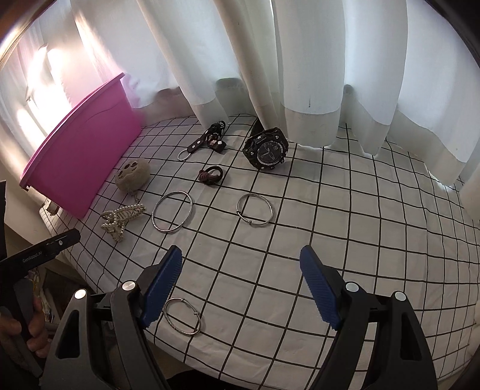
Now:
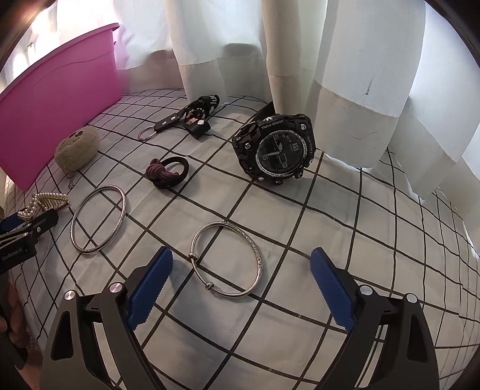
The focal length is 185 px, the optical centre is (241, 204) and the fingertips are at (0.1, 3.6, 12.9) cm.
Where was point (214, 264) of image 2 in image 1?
[249, 213]
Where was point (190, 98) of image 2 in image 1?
[205, 125]
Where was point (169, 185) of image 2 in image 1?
[214, 182]
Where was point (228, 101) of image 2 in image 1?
[230, 121]
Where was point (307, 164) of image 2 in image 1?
[284, 155]
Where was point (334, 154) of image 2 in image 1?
[303, 143]
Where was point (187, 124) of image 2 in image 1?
[210, 145]
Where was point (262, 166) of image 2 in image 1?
[262, 161]
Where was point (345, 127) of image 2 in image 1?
[303, 127]
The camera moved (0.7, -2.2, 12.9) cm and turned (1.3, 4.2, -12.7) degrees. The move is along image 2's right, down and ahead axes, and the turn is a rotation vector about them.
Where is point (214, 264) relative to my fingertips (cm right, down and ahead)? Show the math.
Same point in image 1: (249, 213)
Lens distortion: small
With the camera's turn undone = (249, 213) rotated by (-1.3, -4.2, 12.7) degrees = (233, 217)
Shift in y = 217 - 264 = -47 px
Pixels from centre = 217 - 204 = 13 px
Depth = (focal length * move down - pixels from centre * move ahead) / shift = (185 * (-2.2) - 13 * 12.9) / (-47) = (-407 - 167.7) / (-47) = -574.7 / (-47) = 12.2 cm
Right of the camera: about -1.9 cm
Down from the camera: about 4.1 cm
Offset = (right, down, depth) - fingertips = (-1.9, 4.1, 12.2) - (0.1, 3.6, 12.9) = (-2.0, 0.5, -0.7) cm
Is that point where the fingertips would close? yes
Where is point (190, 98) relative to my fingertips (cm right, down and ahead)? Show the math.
Same point in image 1: (205, 125)
Lens distortion: too large to triangulate
Estimated depth: about 21.6 cm
Right of the camera: about -6.9 cm
Down from the camera: about -14.5 cm
Offset = (right, down, depth) - fingertips = (-6.9, -14.5, 21.6) - (0.1, 3.6, 12.9) = (-7.0, -18.1, 8.7) cm
Is that point where the fingertips would close? no
